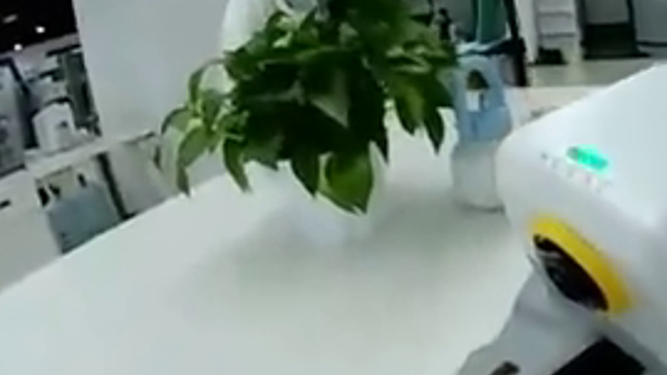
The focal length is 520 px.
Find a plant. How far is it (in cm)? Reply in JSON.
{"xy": [303, 98], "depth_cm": 56.5}
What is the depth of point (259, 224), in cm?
83.7
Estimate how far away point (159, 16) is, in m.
2.578
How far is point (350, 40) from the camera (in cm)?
59.4
